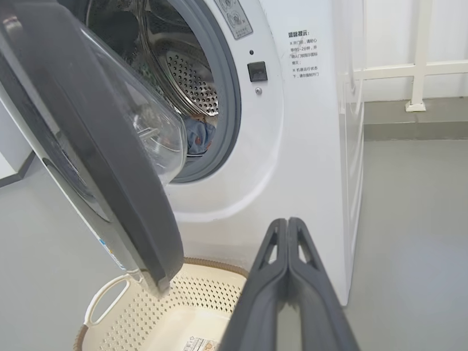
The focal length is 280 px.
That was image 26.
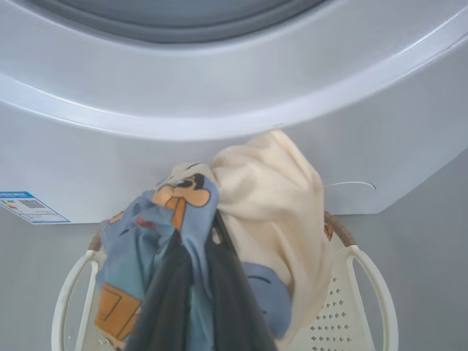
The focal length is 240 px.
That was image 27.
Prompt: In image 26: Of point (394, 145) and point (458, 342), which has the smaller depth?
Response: point (458, 342)

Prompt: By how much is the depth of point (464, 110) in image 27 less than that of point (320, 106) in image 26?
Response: 9.6 cm

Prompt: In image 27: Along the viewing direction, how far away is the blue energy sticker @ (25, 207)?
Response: approximately 29.1 cm

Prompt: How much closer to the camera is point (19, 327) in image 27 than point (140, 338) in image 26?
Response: 26.9 cm

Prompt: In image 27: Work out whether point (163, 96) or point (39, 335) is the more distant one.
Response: point (39, 335)

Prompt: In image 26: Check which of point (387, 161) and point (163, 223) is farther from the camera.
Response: point (387, 161)

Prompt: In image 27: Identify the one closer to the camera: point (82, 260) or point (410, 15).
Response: point (410, 15)

